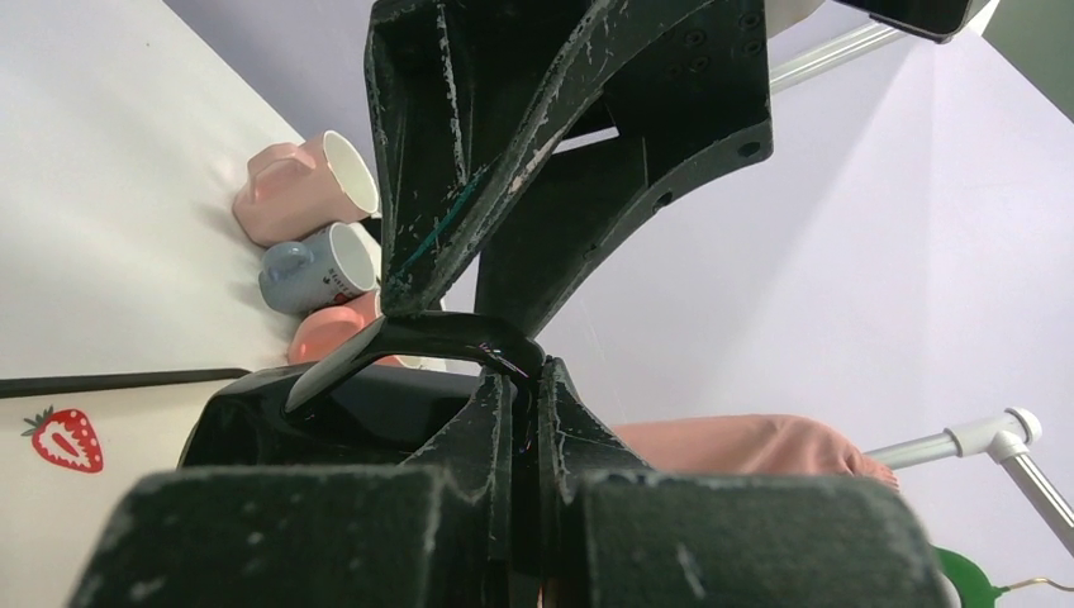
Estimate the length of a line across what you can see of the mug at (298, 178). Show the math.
Physical size ≈ 7.9 cm
Edges: (287, 143), (314, 230)
Size in pixels = √((314 − 287)² + (230 − 143)²) = 91 px
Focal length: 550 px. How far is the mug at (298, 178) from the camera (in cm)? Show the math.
Depth = focal length × physical size / size in pixels = 550 × 7.9 / 91 = 47.7 cm
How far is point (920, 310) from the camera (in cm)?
68.8
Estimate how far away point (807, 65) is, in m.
0.859
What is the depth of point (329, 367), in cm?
14.4
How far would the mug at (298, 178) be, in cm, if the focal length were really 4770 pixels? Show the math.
Depth = focal length × physical size / size in pixels = 4770 × 7.9 / 91 = 414.1 cm
